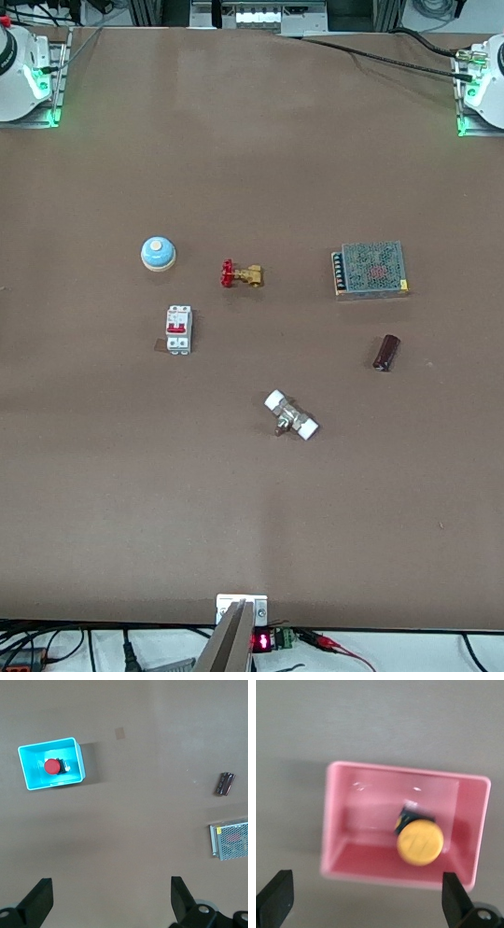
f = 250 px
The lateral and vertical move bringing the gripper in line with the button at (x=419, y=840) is 1.6 inches right and 0.2 inches up.
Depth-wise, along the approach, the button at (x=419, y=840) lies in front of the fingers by 2.4 inches.
